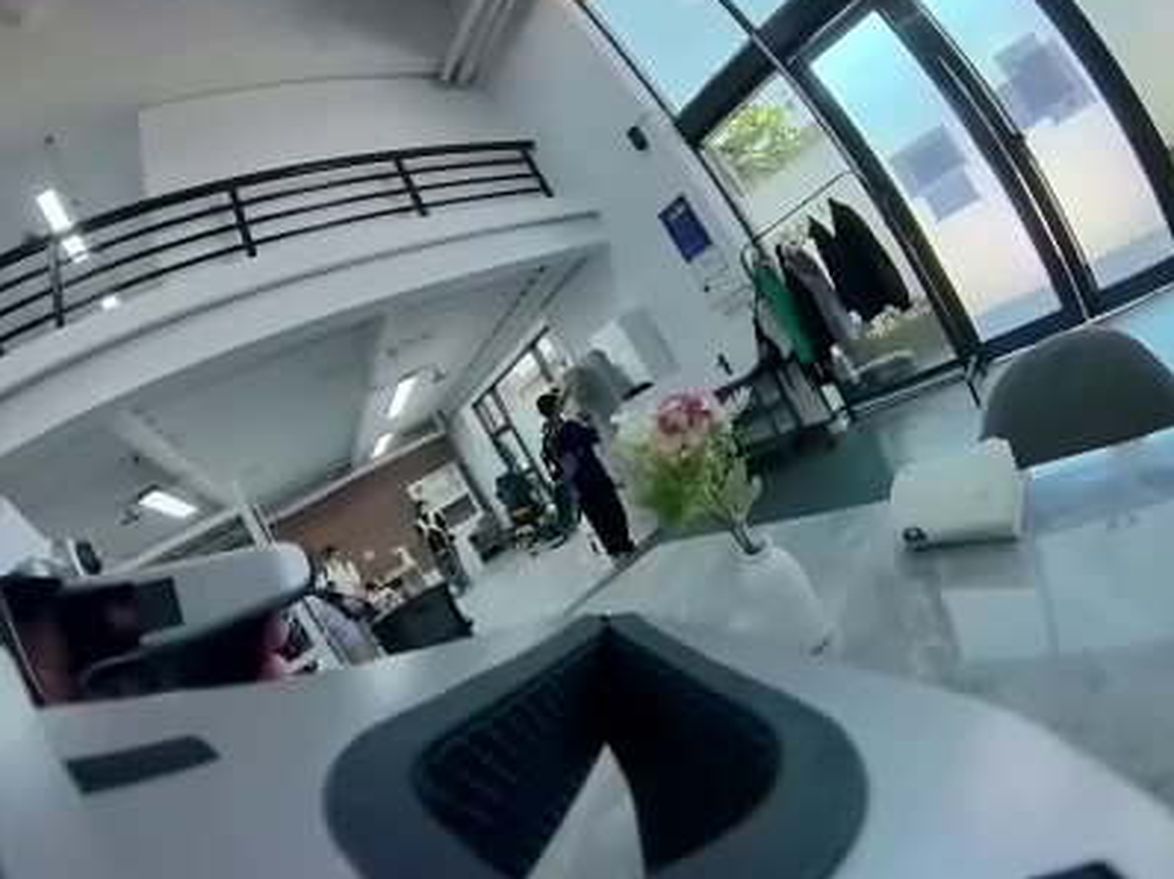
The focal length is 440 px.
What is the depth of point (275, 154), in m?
2.702
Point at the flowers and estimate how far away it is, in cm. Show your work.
Position in the image: (685, 452)
Edges: (688, 393), (688, 523)
Apparent span = 523 − 393 = 130 px
Real span ≈ 13.1 cm
Depth = focal length × real span / apparent span = 440 × 13.1 / 130 = 44.3 cm
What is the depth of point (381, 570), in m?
5.124
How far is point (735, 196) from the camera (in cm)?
324.8
